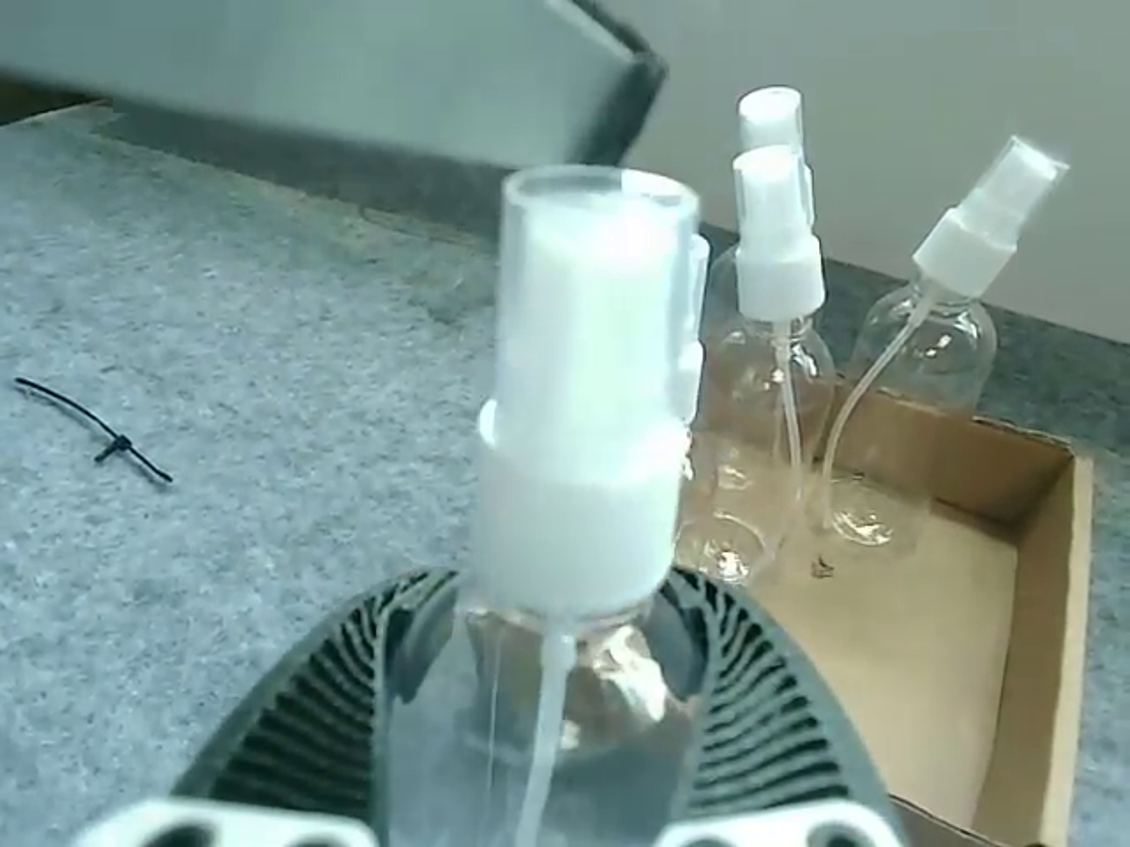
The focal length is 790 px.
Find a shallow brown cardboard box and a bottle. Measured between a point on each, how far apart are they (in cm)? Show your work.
Shallow brown cardboard box: pixel (947, 648), depth ≈ 26.0 cm
Bottle: pixel (927, 336), depth ≈ 24.4 cm
Gap in the image plane ≈ 10.1 cm
Depth gap = 26.0 − 24.4 = 1.6 cm
Total distance = √(gap in the image plane² + depth gap²) = √(10.1² + 1.6²) = 10.2 cm
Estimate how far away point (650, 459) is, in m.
0.09
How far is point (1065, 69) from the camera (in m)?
0.36
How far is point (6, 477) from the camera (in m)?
0.31
